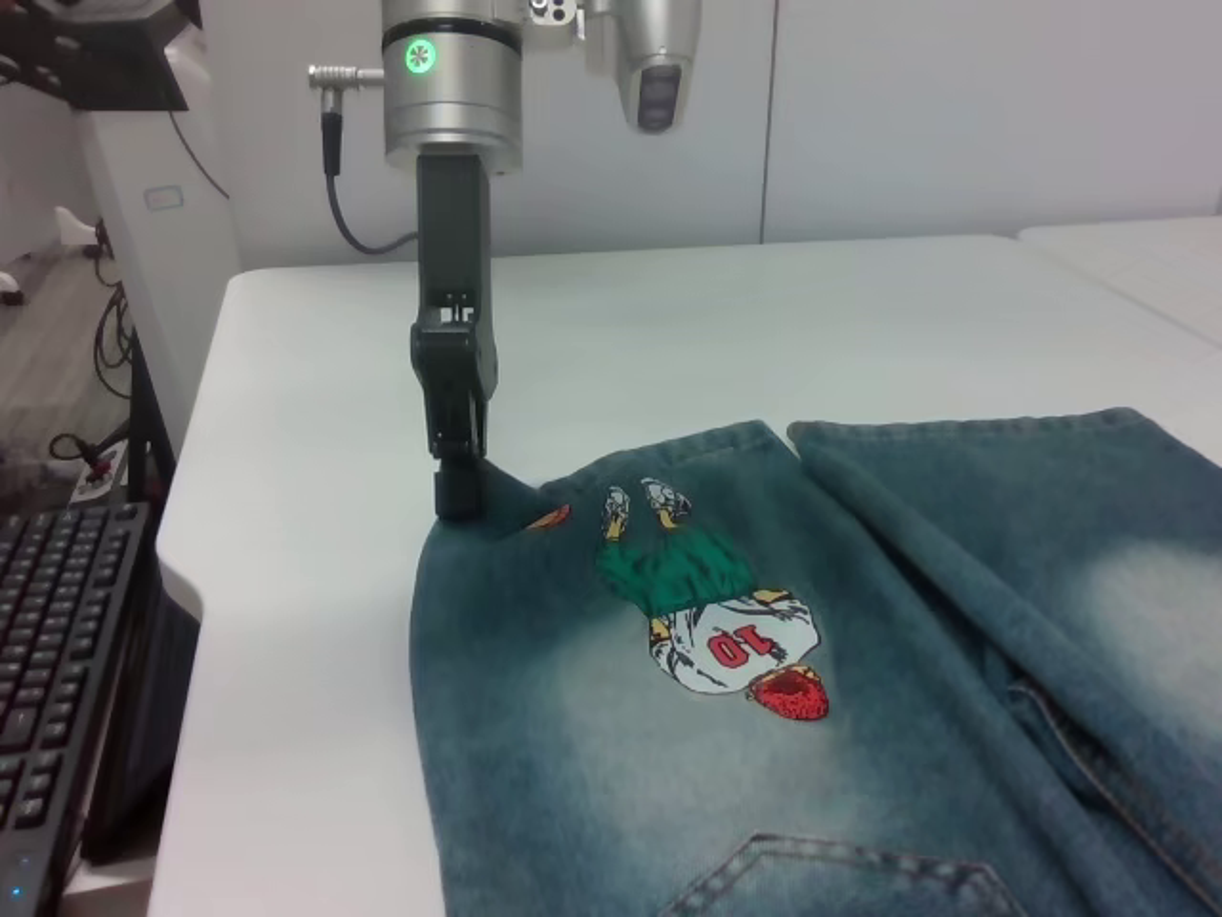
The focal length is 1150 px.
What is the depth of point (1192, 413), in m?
0.609
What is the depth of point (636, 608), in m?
0.452
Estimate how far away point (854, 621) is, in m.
0.442
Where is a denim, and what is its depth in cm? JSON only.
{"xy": [884, 669], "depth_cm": 41.5}
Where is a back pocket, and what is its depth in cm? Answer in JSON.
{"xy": [778, 877], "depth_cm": 32.3}
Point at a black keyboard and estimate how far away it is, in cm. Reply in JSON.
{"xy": [65, 562], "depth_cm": 78.1}
